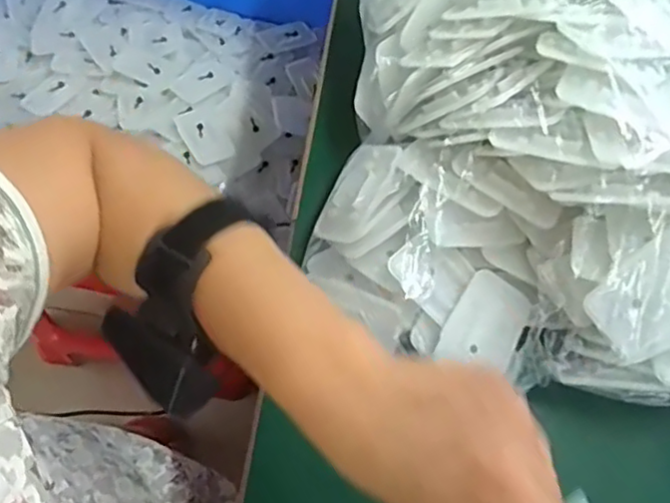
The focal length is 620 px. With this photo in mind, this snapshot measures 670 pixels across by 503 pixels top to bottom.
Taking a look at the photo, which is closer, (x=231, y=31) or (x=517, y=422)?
(x=517, y=422)

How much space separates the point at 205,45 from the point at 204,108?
0.355 feet

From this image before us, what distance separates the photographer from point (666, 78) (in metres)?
0.344

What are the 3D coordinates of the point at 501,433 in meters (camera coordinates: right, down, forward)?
(0.061, 0.069, 0.238)

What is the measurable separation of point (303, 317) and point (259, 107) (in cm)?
43.1

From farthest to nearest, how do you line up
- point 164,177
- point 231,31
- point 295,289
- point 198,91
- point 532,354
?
point 231,31
point 198,91
point 532,354
point 164,177
point 295,289

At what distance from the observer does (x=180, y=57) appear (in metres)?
0.679

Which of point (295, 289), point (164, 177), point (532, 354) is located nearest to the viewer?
point (295, 289)

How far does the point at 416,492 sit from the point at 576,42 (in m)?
0.261

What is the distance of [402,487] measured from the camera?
24.0cm

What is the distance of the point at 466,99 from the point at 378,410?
0.207 m

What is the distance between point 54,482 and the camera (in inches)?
14.67

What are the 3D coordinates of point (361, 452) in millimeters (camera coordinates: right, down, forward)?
(9, 80, 248)

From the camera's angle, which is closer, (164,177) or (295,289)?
(295,289)

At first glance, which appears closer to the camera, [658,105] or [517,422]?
[517,422]

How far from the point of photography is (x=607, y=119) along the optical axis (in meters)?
0.345

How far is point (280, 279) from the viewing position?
0.914 ft

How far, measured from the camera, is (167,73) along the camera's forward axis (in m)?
0.663

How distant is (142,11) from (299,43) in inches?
7.44

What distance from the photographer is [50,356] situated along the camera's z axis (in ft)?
3.373

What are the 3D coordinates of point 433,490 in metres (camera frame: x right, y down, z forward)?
(0.036, 0.090, 0.236)

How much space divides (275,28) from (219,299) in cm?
53.8

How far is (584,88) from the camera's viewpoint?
13.80 inches
